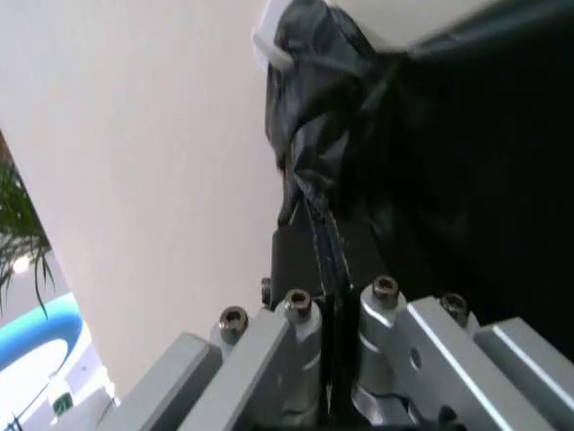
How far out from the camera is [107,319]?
47.5 cm

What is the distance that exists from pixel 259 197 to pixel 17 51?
469 mm

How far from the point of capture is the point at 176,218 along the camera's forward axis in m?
0.306

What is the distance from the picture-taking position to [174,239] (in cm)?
31.7

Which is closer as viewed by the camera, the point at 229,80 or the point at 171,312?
the point at 229,80

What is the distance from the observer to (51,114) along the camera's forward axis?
17.04 inches

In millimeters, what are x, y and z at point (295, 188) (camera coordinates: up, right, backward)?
(9, 4, -145)

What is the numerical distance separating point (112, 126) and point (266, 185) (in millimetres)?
217

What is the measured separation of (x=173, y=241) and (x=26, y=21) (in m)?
0.334

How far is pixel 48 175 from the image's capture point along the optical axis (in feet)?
1.615

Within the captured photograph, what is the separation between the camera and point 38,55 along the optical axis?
0.417 m

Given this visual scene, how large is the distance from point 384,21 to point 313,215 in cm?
8.4

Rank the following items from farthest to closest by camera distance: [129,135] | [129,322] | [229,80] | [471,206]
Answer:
[129,322] > [129,135] > [229,80] > [471,206]

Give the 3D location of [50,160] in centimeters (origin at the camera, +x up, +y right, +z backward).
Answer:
(6.3, -36.2, -47.2)

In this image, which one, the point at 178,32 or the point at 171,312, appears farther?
the point at 171,312

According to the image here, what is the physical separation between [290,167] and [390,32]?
0.235 ft

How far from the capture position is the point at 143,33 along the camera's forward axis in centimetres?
27.5

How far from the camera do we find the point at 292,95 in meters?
0.150

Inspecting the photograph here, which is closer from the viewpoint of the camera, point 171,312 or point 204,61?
point 204,61

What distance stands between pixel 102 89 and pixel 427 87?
0.333 m

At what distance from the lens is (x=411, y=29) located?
0.151 m

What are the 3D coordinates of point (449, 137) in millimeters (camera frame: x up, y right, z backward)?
(24, 67, -133)

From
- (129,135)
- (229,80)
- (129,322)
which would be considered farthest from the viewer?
(129,322)
